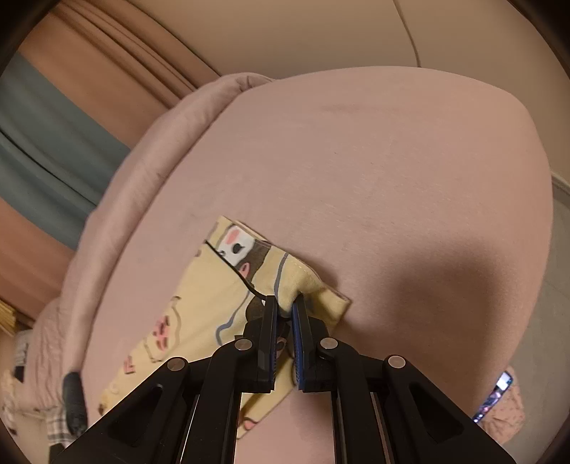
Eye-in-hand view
Guess how far the surface at (104, 198) is from the lens. Report lengths in millimetres.
Answer:
~840 mm.
Give me the depth of the surface at (370, 127). Report lengths in millimetres.
Answer:
~198 mm.
Determine whether the surface at (169, 351) is located at a distance greater than 88 mm from the camera.
Answer:
Yes.
I'd like to know the distance between the surface at (402, 293) and the surface at (288, 56). Report lengths in millimetres.
Answer:
~1044 mm.
